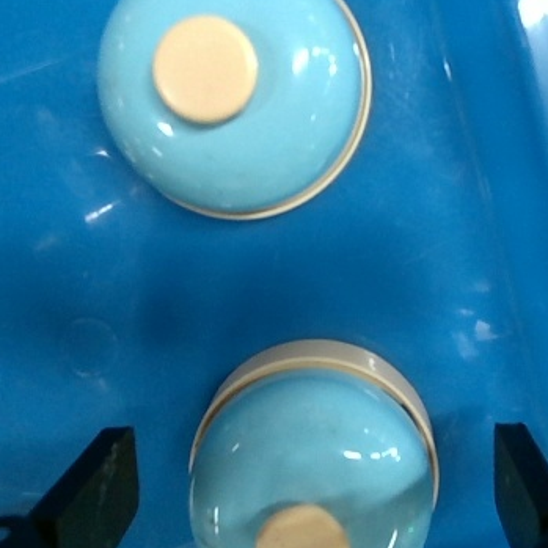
Which side would I find the blue tray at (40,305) on relative to my fingers, left or right?
=> Left.
Give the along-axis distance from the fingertip plane to the blue tray. Use m.
=> 0.006 m.
